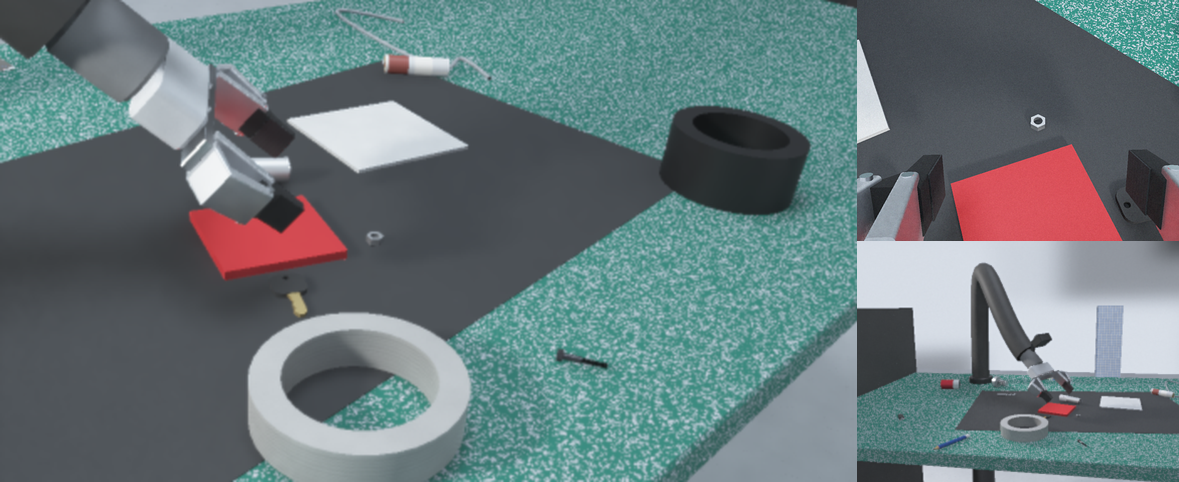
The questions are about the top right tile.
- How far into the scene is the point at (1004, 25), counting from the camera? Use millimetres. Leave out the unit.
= 275
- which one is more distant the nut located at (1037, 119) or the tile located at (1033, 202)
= nut
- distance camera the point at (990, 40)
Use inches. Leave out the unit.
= 10.4
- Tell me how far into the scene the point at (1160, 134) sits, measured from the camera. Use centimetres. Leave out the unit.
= 20.1
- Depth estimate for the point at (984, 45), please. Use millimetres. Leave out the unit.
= 261
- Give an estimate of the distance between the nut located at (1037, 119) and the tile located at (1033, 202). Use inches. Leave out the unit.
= 2.4
